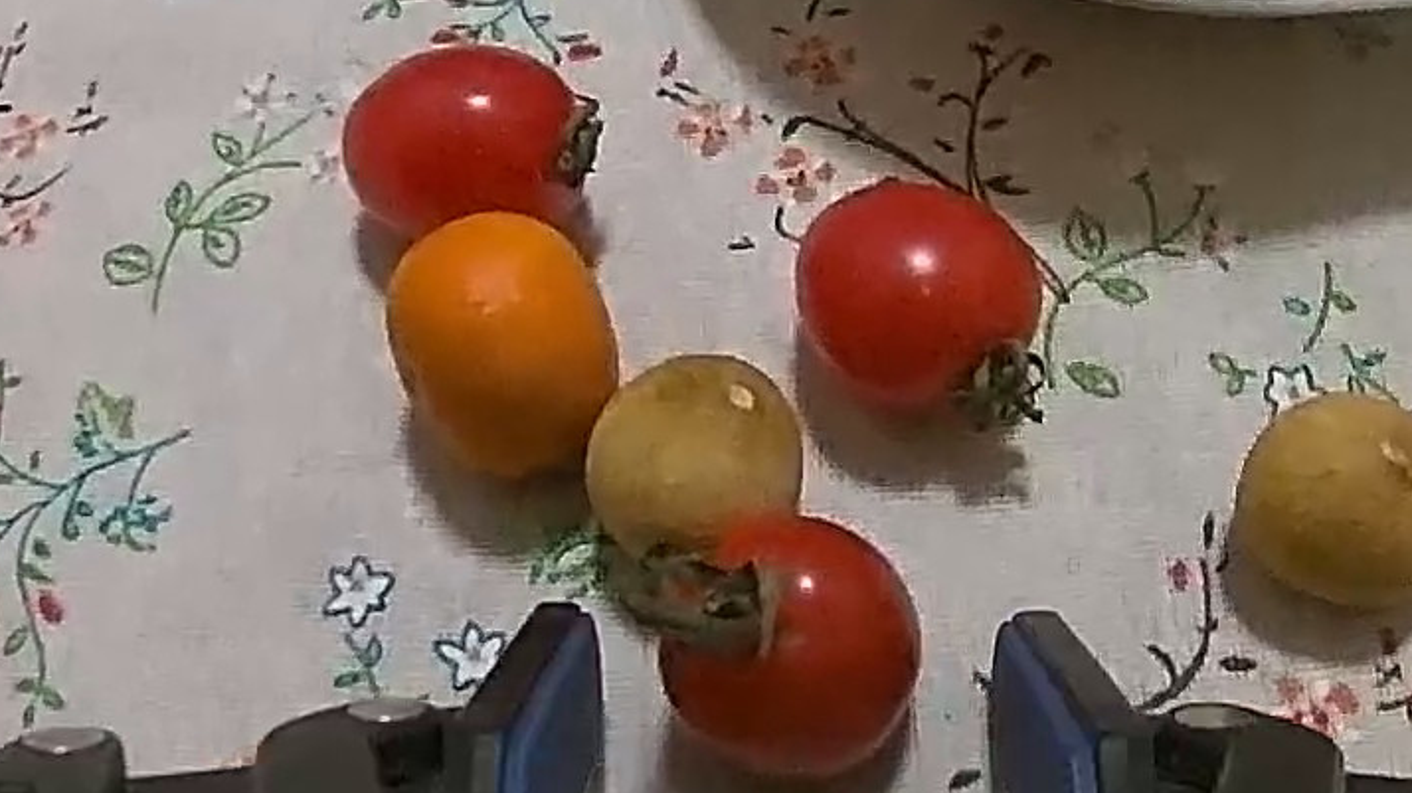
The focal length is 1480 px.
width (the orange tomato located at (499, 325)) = 1.0in
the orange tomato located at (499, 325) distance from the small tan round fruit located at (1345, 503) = 3.9in
